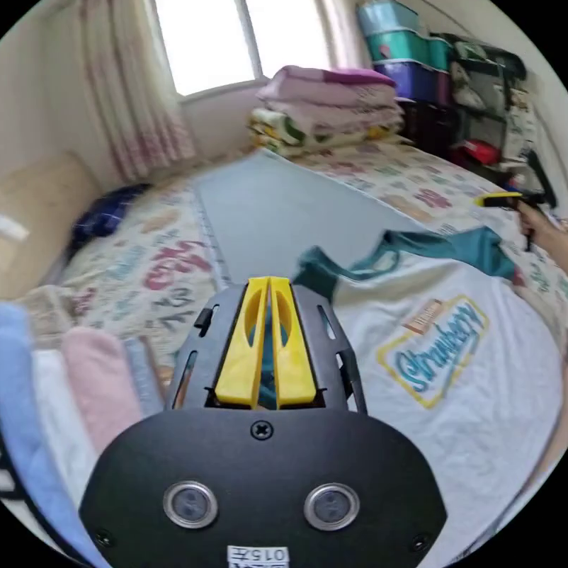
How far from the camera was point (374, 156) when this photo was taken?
40.43 inches

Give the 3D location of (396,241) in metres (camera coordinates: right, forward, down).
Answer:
(0.287, 0.458, -0.103)

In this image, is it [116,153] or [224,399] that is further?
[116,153]

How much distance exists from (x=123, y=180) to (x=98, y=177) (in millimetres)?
239

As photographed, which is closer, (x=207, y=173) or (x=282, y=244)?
(x=282, y=244)

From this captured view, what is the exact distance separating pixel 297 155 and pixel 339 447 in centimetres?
139.2

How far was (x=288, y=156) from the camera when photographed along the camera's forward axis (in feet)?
3.672

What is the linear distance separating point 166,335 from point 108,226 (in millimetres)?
907

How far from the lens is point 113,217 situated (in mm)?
841

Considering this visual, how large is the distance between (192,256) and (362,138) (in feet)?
4.540

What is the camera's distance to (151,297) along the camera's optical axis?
46.1cm

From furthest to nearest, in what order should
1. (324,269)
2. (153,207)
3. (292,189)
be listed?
1. (153,207)
2. (292,189)
3. (324,269)

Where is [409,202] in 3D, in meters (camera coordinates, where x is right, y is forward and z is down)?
(0.476, 0.627, -0.293)

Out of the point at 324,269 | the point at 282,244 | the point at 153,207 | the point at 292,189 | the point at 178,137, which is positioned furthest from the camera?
the point at 178,137

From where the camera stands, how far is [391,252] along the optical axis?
439mm

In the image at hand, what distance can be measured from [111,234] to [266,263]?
93.5 cm

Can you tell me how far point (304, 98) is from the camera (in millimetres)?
891

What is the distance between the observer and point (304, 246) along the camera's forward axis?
505mm

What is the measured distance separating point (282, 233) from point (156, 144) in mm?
1439

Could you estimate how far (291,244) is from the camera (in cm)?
52.0

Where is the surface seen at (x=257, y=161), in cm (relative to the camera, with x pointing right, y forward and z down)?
(-16.1, 113.9, -79.3)

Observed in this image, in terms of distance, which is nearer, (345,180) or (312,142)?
(345,180)

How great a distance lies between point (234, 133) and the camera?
4.656 feet
